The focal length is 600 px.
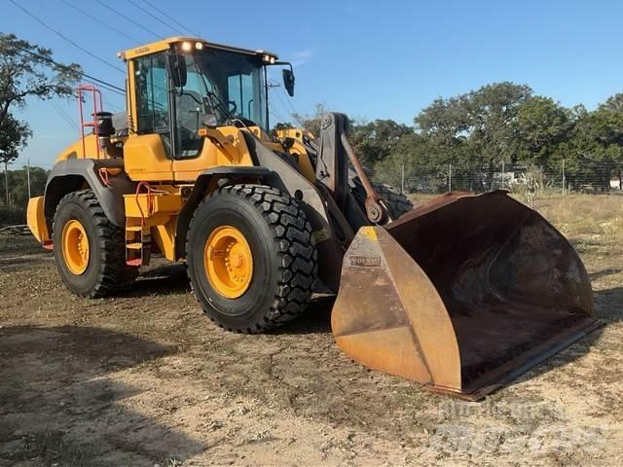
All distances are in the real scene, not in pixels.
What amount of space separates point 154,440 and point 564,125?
40209mm

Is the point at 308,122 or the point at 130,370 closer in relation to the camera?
the point at 130,370

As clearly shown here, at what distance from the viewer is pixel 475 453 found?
311 cm

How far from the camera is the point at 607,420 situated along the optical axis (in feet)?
11.5

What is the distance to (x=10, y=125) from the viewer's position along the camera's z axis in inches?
811

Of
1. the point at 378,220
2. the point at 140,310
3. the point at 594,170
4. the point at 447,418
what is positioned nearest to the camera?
the point at 447,418

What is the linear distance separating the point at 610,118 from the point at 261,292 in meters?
39.9

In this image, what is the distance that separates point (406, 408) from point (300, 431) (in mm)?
705

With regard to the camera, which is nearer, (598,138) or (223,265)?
(223,265)

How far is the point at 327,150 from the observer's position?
18.9 feet

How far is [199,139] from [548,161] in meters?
35.1

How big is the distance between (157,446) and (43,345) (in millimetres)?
2579

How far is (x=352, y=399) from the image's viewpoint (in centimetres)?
387

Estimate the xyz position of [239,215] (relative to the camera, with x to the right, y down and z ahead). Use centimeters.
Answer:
(-63, -16, 530)

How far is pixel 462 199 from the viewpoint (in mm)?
4984

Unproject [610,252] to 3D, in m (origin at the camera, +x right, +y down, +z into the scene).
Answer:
(5.17, 0.33, 10.43)

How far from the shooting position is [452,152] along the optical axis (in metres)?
43.6

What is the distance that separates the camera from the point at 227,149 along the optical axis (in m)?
6.09

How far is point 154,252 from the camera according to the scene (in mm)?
7086

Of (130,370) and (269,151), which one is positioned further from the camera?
(269,151)

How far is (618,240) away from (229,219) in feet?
31.2

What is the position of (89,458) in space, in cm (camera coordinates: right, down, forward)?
(-116, 118, 316)

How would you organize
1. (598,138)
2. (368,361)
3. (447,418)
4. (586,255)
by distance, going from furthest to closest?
(598,138) → (586,255) → (368,361) → (447,418)
